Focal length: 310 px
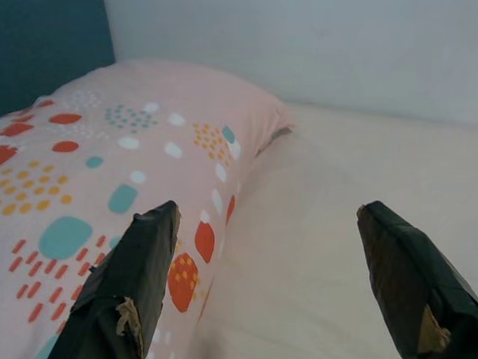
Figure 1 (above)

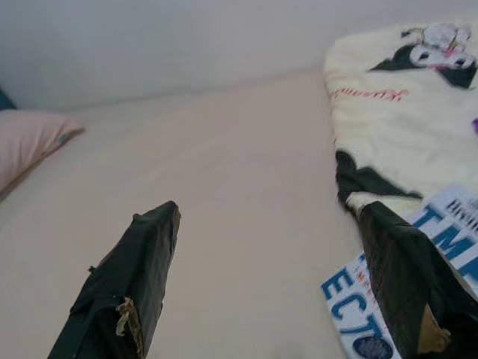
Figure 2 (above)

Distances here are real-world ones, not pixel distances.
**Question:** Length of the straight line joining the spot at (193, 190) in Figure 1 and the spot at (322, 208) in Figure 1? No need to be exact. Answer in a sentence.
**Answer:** The distance from the spot at (193, 190) in Figure 1 to the spot at (322, 208) in Figure 1 is 24 centimeters.

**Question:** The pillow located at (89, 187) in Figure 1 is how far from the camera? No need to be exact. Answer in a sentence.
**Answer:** The estimated depth of the pillow located at (89, 187) in Figure 1 from the camera is 23 centimeters.

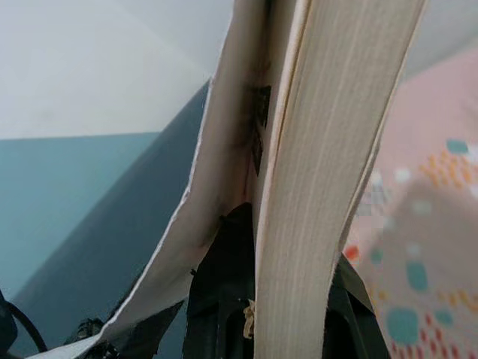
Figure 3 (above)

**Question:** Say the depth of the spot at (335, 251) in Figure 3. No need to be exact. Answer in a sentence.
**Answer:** The spot at (335, 251) in Figure 3 has a depth from the camera of 6 centimeters.

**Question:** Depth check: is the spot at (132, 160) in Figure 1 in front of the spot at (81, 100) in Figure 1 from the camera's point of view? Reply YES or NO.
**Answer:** YES.

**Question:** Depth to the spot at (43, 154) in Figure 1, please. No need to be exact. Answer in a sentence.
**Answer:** The distance from the camera to the spot at (43, 154) in Figure 1 is 25 centimeters.

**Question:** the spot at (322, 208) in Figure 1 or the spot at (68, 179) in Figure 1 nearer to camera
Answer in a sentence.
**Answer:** Looking at the spot at (322, 208) in Figure 1 and the spot at (68, 179) in Figure 1, what sits nearer the lens is the spot at (68, 179) in Figure 1.

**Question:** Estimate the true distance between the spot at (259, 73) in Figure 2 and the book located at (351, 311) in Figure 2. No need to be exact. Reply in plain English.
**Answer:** Straight-line distance, the spot at (259, 73) in Figure 2 to the book located at (351, 311) in Figure 2: 77 centimeters.

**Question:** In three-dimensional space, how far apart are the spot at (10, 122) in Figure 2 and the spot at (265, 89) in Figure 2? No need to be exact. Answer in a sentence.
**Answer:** The distance separating the spot at (10, 122) in Figure 2 and the spot at (265, 89) in Figure 2 is roughly 75 centimeters.

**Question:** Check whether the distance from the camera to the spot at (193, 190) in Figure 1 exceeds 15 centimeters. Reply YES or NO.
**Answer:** YES.

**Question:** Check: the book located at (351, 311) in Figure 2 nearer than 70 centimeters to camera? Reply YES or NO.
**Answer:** YES.

